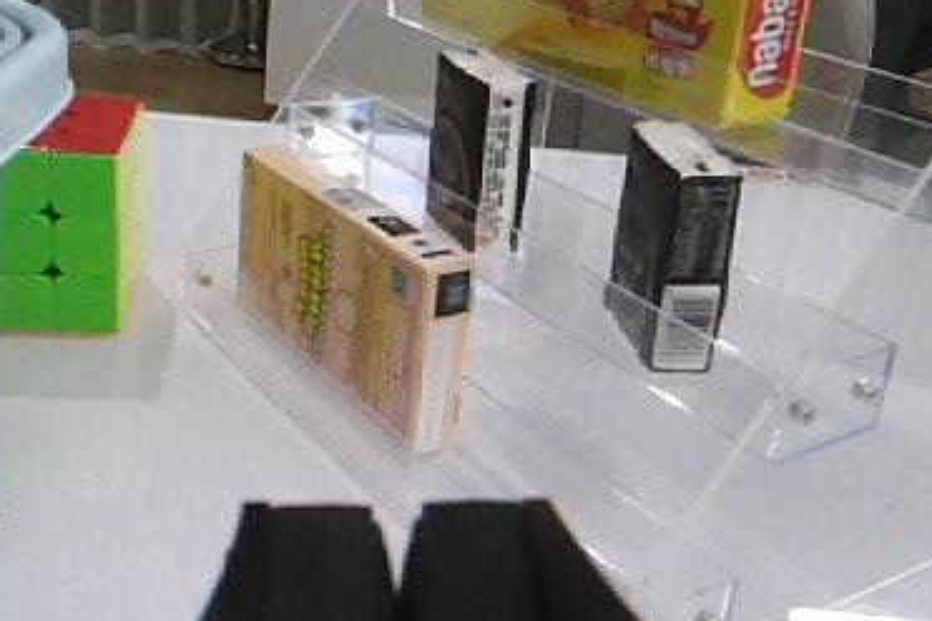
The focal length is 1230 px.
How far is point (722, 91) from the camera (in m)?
0.45
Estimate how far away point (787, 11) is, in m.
0.45
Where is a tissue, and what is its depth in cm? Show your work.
Position in the image: (677, 242)
Edges: (656, 371), (689, 132)
Apparent span = sqrt((689 - 656)^2 + (371 - 132)^2) = 241 px
Real span ≈ 8.2 cm
Depth = focal length * real span / apparent span = 1230 * 8.2 / 241 = 41.9 cm
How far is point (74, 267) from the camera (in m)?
0.56
